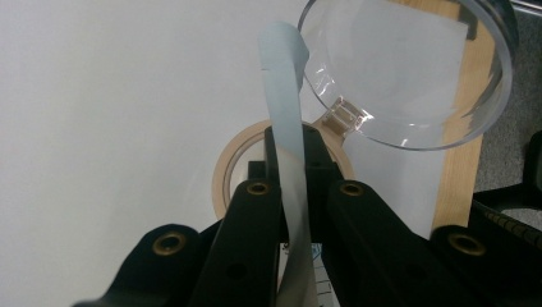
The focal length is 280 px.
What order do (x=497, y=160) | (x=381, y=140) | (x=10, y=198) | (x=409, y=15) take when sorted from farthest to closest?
(x=497, y=160), (x=409, y=15), (x=10, y=198), (x=381, y=140)

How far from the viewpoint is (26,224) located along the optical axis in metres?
0.232

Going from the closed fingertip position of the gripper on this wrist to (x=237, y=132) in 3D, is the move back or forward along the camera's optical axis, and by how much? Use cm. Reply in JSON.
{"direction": "forward", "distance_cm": 14.0}

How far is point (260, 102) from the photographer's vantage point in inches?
10.13

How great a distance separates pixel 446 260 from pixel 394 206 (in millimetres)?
204

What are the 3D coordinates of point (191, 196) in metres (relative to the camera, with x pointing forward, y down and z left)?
(0.241, 0.037, 0.069)

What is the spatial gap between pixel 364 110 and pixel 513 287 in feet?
0.333

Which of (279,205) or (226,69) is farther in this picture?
(226,69)

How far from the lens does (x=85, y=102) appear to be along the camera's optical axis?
0.822 ft

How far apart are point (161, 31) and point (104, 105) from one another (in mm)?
88

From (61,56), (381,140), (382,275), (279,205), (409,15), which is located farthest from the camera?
(409,15)

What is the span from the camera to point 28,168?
0.240 metres

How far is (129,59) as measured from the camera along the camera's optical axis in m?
0.259

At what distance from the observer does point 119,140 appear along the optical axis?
24.6cm

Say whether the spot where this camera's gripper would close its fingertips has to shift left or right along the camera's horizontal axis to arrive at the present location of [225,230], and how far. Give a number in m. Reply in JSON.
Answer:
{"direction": "left", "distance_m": 0.020}

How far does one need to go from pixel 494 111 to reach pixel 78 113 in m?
0.295

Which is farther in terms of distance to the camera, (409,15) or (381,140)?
(409,15)

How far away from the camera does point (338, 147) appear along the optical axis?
0.516 ft

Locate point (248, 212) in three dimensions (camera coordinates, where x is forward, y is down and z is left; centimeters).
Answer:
(6.9, 1.5, 0.6)

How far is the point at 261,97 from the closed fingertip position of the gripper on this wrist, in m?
0.157

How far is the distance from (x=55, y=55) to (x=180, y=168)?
0.527 ft

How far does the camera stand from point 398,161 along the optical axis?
0.254 meters

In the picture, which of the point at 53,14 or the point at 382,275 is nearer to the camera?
the point at 382,275

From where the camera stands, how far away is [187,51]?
26.2cm

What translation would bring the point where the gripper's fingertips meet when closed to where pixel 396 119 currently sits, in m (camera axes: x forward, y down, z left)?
(0.022, -0.019, -0.051)

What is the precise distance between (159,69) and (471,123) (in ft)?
0.809

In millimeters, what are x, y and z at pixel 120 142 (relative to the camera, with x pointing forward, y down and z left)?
(246, -10, 134)
